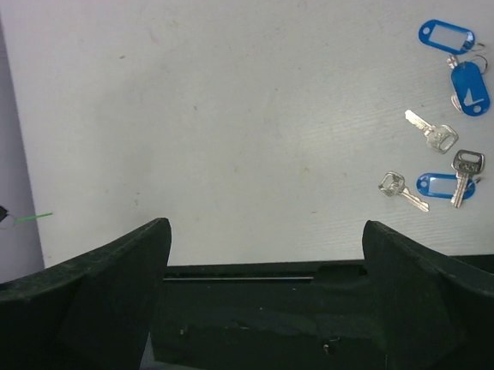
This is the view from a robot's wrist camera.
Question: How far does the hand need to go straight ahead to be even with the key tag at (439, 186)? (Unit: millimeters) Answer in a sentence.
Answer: Along where the gripper points, the separation between its tips and the key tag at (439, 186) is 117mm.

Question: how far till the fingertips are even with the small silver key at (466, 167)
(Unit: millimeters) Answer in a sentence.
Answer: In the pointing direction, the distance still to close between the jaws and the small silver key at (466, 167) is 122mm.

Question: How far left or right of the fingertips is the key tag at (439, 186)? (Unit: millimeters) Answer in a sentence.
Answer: I need to move sideways to line up with the key tag at (439, 186), and the move is 159mm to the right.

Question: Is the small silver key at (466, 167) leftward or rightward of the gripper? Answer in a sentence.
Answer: The small silver key at (466, 167) is positioned to the gripper's right.

